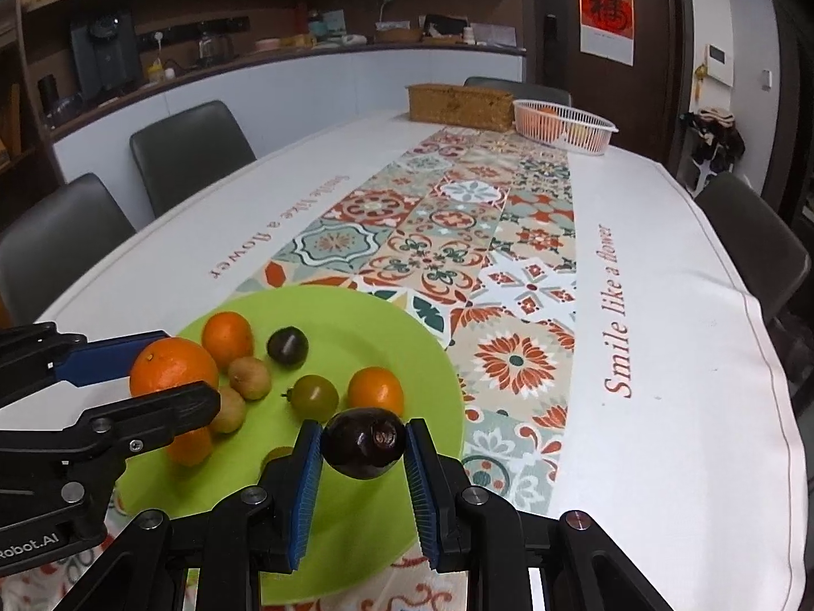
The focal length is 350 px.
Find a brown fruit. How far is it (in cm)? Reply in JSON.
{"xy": [248, 375], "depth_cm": 20.2}
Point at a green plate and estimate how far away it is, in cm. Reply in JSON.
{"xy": [362, 526], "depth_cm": 14.7}
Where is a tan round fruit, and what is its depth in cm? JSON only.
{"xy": [232, 413], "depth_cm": 19.0}
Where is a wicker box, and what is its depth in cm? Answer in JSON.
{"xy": [432, 102], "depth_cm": 71.1}
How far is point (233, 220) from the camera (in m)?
0.43
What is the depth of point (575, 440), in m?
0.18
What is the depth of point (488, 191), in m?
0.42
